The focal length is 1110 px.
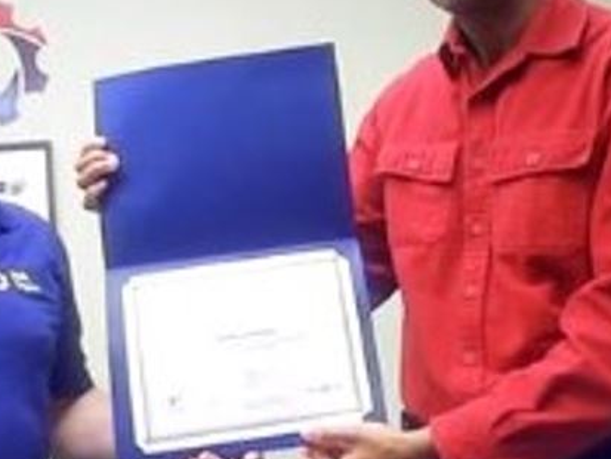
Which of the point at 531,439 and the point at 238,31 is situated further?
the point at 238,31

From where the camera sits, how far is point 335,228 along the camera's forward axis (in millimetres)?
1099

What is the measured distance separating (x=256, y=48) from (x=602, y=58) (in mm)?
1303

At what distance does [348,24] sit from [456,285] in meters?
1.36

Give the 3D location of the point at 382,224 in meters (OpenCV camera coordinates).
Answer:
(0.08, -0.01, 1.22)

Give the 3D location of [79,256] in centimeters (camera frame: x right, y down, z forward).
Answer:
(-46, 6, 220)

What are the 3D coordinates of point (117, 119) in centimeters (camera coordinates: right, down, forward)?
(-19, -11, 113)

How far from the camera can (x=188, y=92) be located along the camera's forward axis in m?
1.12

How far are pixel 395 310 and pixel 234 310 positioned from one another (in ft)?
3.86

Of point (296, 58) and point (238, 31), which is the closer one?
point (296, 58)

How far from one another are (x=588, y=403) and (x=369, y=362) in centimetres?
19

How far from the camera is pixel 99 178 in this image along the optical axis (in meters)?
1.12

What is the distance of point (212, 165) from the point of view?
1.11m

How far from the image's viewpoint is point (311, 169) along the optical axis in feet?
3.61

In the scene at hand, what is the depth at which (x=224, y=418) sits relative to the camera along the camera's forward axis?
103cm

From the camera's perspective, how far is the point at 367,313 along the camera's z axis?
106cm

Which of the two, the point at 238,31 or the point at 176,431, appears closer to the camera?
the point at 176,431

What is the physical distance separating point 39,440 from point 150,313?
19 cm

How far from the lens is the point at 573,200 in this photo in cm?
106

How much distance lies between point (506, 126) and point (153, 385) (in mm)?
427

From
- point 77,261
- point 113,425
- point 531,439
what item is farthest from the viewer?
point 77,261

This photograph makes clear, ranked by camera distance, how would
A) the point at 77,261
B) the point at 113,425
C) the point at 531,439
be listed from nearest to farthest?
1. the point at 531,439
2. the point at 113,425
3. the point at 77,261

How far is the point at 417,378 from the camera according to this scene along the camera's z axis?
1.14 m
